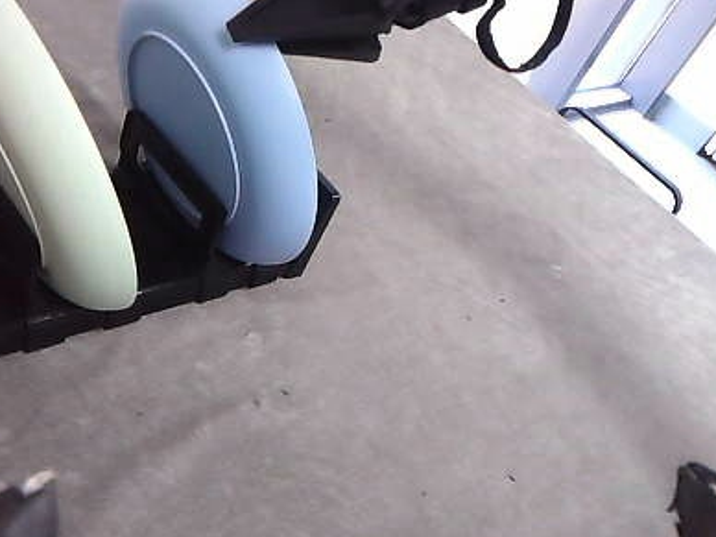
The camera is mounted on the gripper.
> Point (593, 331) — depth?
~73.9 centimetres
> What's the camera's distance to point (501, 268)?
~75.1 centimetres
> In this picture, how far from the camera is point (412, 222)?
~74.4 centimetres
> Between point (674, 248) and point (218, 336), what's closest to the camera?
point (218, 336)
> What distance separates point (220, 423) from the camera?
~49.4 centimetres
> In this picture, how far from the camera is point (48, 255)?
~42.0 centimetres
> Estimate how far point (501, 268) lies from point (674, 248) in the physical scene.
~28.4 centimetres
